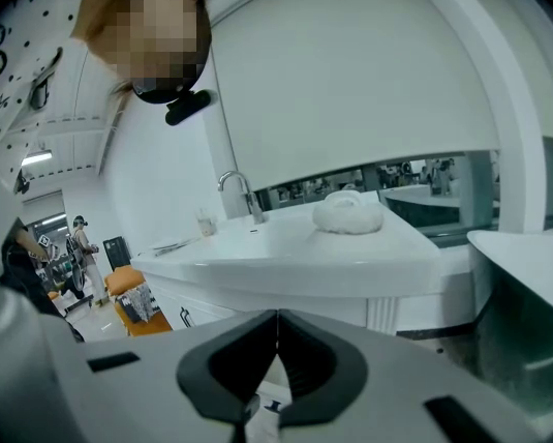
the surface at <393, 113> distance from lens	54.5 cm
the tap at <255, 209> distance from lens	66.5 cm
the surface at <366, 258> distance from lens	15.2 cm
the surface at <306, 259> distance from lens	18.5 cm
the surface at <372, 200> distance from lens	51.2 cm
